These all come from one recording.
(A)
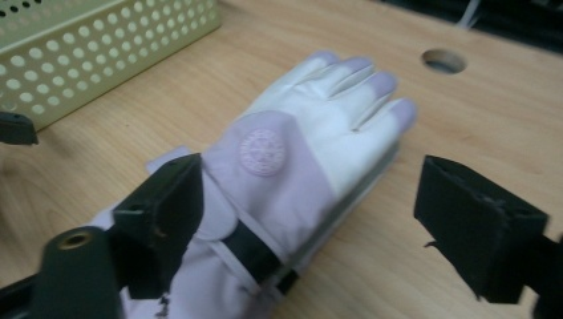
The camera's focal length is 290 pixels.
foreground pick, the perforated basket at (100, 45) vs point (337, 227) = point (337, 227)
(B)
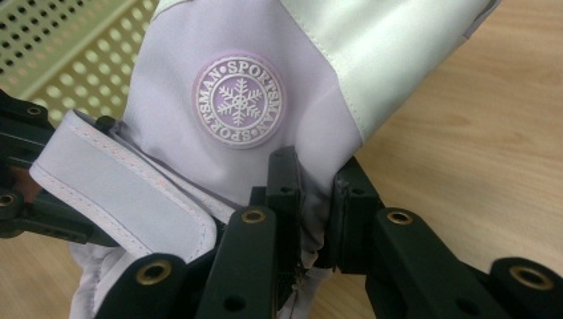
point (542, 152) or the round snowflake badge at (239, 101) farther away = point (542, 152)
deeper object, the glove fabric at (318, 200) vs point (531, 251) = point (531, 251)
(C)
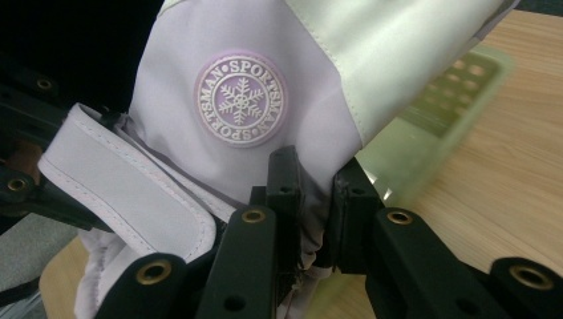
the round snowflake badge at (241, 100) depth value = 0.09 m
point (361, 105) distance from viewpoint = 0.08 m
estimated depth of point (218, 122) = 0.09 m
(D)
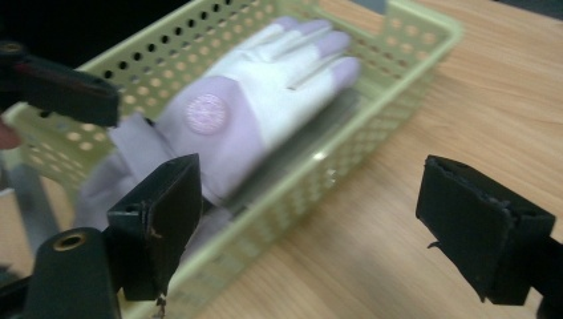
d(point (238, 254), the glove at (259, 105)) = 0.10 m
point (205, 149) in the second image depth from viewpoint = 0.09 m
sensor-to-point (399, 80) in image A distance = 0.32 m
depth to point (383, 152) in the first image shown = 0.19 m
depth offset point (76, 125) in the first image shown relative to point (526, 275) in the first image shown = 0.23 m
